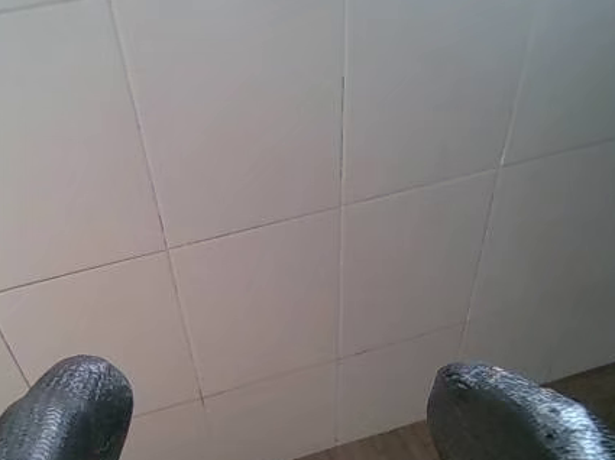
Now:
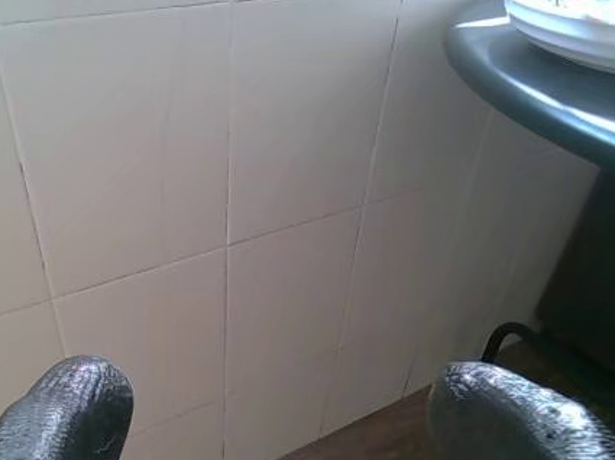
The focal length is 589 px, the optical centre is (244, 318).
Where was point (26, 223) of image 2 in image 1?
[336, 135]
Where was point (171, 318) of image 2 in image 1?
[434, 237]
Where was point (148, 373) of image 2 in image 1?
[404, 289]
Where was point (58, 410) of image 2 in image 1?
on the gripper
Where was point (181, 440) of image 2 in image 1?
[418, 361]
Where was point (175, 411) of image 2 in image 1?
[419, 331]
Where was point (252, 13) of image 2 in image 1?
out of view
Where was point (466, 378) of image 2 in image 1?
on the gripper
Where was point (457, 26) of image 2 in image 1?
out of view
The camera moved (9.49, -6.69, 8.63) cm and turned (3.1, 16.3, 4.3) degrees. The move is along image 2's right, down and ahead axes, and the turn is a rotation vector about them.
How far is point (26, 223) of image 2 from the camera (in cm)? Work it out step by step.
Match in image 1: (336, 135)
Lens distortion: small
Without the rotation = (336, 135) rotated by (-3.1, -16.3, -4.3) degrees = (155, 170)
Parallax in x = 155 - 26 = 129 px
Pixels from centre = 155 - 244 = -89 px
Depth = (focal length * move right - pixels from centre * move ahead) / parallax = (589 * 9.49 - (-89) * 8.63) / 129 = (5589.61 - (-768.07)) / 129 = 6357.68 / 129 = 49.3 cm
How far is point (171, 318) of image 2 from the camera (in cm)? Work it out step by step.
Match in image 1: (434, 237)
Lens distortion: small
Without the rotation = (434, 237) rotated by (-3.1, -16.3, -4.3) degrees = (255, 265)
Parallax in x = 255 - 171 = 84 px
Pixels from centre = 255 - 244 = 11 px
Depth = (focal length * move right - pixels from centre * move ahead) / parallax = (589 * 9.49 - 11 * 8.63) / 84 = (5589.61 - 94.93) / 84 = 5494.68 / 84 = 65.4 cm
